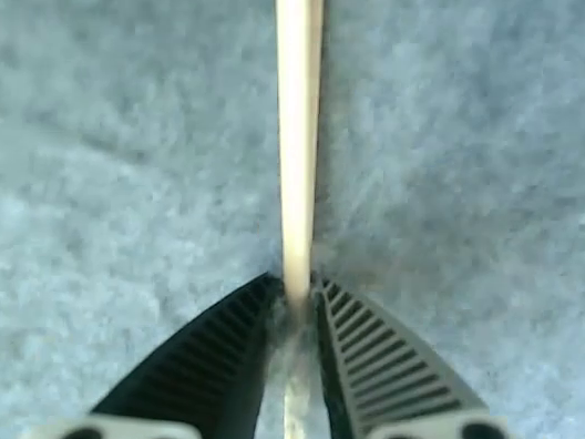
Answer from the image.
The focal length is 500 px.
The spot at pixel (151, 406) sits 9 centimeters from the camera.
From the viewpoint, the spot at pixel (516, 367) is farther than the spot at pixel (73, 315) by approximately 3 centimeters.
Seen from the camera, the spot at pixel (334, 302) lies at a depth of 11 centimeters.
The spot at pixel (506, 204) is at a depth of 11 centimeters.
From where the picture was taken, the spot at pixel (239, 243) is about 11 centimeters away.
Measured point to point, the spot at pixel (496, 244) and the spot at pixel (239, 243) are 6 centimeters apart.
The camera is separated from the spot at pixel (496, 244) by 12 centimeters.
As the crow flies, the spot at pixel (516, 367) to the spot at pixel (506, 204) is 6 centimeters.
